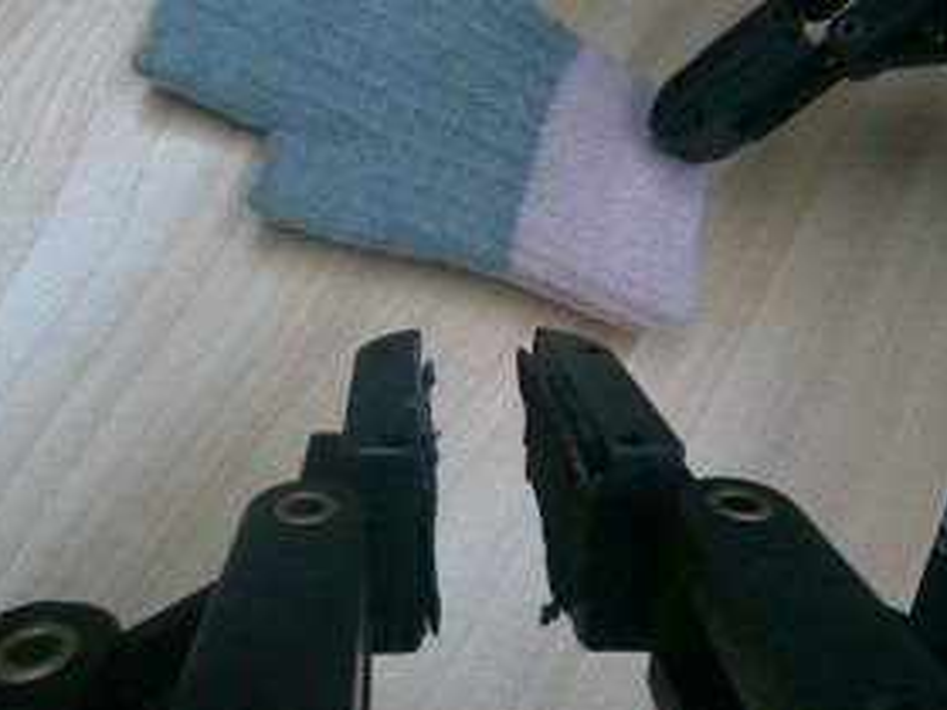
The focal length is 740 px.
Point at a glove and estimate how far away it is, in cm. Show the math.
Location: (439, 127)
Opposite edges: (144, 33), (699, 202)
Apparent size = √((699 - 144)² + (202 - 33)²) = 580 px
Physical size ≈ 15.6 cm
Depth = focal length · physical size / apparent size = 740 · 15.6 / 580 = 19.9 cm
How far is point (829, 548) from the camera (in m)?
0.07
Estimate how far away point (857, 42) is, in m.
0.17
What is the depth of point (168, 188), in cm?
18.2
